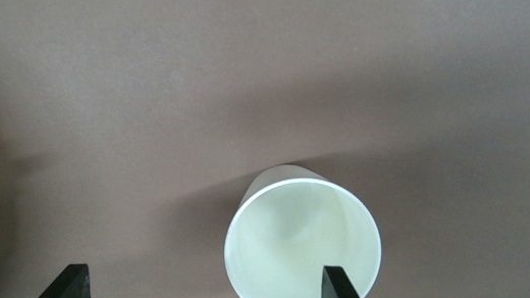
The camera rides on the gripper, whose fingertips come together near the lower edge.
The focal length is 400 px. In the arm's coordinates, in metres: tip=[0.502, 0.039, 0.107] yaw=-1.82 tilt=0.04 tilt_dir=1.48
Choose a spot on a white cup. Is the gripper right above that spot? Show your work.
White cup: pixel (299, 222)
Going straight down, the gripper lands at: (223, 211)
Error right in the image ≈ 0.053 m
Error up in the image ≈ -0.008 m
Image right, in the arm's axes = (cos(yaw), sin(yaw)) = (cos(-1.82), sin(-1.82)) = (-0.247, -0.969)
Image up, in the arm's axes = (-sin(yaw), cos(yaw)) = (0.969, -0.247)
Move = error right · image right + error up · image up = 0.053 · (-0.247, -0.969) + (-0.008) · (0.969, -0.247) = (-0.021, -0.049) m
Target = tip + move = (0.502, 0.039) + (-0.021, -0.049) = (0.481, -0.010) m
Length of the move = √((-0.021)² + (-0.049)²) = 0.053 m
Lined up (within 0.02 m)? 0.053 ≥ 0.02, so no
